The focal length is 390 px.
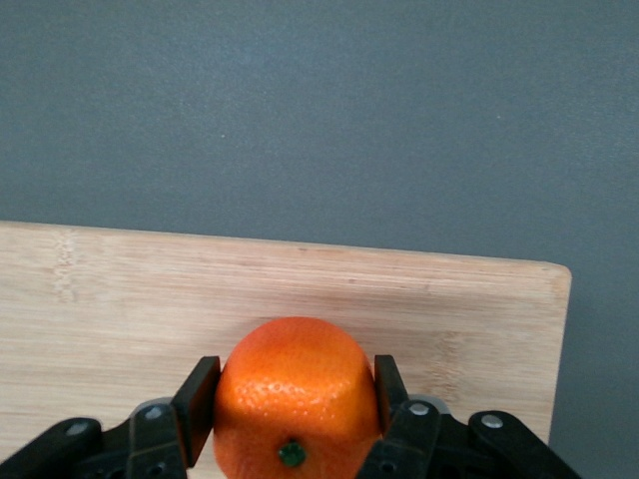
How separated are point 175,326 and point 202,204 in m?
0.061

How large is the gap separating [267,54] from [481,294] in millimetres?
155

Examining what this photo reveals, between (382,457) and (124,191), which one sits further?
(124,191)

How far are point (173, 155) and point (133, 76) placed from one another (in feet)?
0.139

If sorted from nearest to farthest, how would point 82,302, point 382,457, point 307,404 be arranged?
1. point 382,457
2. point 307,404
3. point 82,302

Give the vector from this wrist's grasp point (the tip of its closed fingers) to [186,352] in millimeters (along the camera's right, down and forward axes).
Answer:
(-56, -9, 22)

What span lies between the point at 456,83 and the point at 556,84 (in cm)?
5.0

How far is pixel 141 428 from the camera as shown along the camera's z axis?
0.105 metres

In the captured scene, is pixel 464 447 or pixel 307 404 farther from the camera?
pixel 307 404

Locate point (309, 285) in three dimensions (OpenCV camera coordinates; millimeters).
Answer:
(-6, 20, 184)

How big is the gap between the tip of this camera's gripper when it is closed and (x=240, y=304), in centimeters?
4.8

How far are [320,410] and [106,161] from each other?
6.20 inches

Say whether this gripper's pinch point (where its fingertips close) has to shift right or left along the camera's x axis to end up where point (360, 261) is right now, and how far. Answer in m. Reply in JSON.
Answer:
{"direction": "right", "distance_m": 0.028}

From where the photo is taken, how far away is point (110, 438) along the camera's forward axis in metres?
0.109

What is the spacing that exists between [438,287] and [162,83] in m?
0.166

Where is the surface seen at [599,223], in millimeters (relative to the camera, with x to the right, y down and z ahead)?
(143, -11, 198)

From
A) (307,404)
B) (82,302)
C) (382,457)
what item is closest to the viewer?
(382,457)

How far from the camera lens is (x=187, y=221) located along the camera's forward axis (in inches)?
7.64

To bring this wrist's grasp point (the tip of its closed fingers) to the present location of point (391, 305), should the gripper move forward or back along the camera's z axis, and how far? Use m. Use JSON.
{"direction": "forward", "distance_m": 0.020}

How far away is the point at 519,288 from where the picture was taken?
18.2cm

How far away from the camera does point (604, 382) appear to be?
8.08 inches

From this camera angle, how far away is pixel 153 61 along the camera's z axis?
18.7cm

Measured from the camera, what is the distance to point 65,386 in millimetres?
188

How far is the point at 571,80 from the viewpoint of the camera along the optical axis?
0.191m

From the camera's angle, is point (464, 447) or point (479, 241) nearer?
point (464, 447)

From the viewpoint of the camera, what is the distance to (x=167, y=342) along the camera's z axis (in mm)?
186

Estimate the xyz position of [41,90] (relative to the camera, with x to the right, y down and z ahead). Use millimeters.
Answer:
(-137, -75, 187)
